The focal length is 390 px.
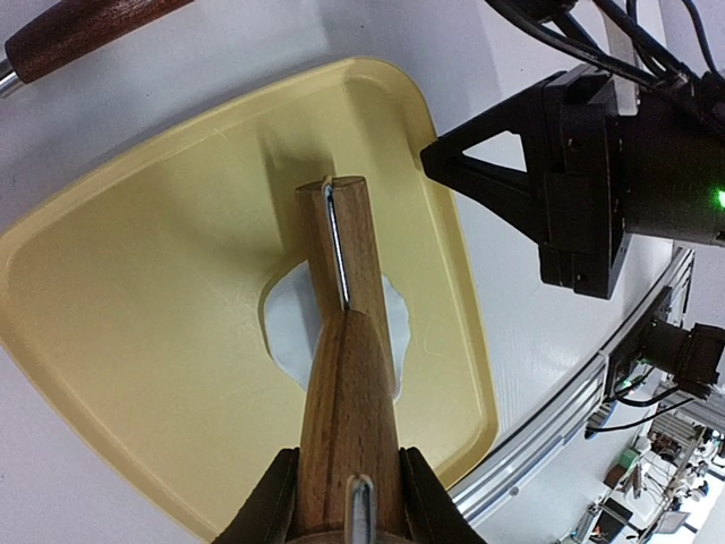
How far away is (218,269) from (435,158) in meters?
0.113

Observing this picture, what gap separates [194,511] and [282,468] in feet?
0.563

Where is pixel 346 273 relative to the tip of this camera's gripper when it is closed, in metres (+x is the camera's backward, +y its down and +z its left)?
(-0.048, -0.049, 0.003)

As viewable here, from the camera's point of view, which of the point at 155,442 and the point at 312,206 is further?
the point at 155,442

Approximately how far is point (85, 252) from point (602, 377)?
0.497 metres

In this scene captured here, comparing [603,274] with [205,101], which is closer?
[603,274]

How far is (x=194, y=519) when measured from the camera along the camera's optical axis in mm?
185

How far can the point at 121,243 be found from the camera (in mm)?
139

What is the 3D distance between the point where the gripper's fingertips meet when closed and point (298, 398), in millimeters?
110

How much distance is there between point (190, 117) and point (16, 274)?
100 millimetres

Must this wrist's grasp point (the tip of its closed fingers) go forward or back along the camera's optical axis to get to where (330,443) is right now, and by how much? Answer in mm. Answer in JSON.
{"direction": "back", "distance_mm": 17}

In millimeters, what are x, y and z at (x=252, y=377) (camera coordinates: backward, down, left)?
(-182, 56, 50)

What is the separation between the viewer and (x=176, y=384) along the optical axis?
163mm

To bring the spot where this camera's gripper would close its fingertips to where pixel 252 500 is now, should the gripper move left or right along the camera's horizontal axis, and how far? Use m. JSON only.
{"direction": "left", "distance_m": 0.020}

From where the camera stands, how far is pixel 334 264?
0.141m

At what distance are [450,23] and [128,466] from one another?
0.975ft

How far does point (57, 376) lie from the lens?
0.134 metres

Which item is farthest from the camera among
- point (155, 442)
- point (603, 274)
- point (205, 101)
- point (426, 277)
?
point (426, 277)

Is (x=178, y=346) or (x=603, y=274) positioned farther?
(x=178, y=346)

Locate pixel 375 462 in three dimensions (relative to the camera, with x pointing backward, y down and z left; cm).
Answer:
(-7.3, 4.1, -0.5)

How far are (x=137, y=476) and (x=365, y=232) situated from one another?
0.570 feet

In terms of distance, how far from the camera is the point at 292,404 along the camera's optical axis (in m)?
0.197

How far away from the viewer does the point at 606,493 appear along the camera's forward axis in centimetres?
63.0

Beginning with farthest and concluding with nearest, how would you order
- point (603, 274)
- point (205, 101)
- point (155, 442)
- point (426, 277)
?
point (426, 277) > point (155, 442) > point (205, 101) > point (603, 274)

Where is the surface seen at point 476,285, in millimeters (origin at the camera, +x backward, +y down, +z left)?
(-242, 13, -80)

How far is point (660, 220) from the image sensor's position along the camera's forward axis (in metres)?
0.101

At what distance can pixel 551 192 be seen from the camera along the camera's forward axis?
108mm
